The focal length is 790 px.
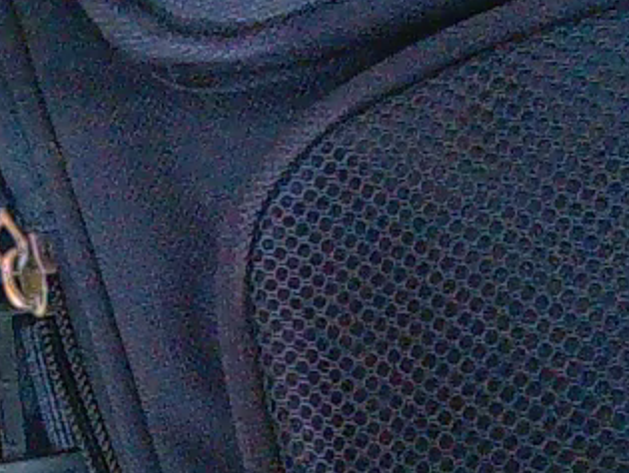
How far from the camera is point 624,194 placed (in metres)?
0.102

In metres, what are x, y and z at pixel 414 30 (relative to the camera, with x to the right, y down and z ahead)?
(0.014, -0.028, 0.113)

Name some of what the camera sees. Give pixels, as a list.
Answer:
- mesh panel [586,286]

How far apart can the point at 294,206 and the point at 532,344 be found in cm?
3.5

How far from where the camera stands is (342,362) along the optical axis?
0.102 meters

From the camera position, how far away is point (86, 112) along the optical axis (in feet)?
0.403

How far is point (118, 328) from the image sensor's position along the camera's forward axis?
0.119m

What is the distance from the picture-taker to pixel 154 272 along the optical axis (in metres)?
0.119

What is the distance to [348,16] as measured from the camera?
11.1cm

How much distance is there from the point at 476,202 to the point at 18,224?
74mm

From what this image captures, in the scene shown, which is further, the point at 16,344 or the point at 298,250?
the point at 16,344

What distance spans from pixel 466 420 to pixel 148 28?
69 millimetres

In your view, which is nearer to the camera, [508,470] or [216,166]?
[508,470]

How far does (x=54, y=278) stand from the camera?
126mm

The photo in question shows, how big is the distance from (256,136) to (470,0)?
3.5cm

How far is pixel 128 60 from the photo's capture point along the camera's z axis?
0.399 ft

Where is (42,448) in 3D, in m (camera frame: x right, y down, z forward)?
(-0.049, 0.038, 0.138)
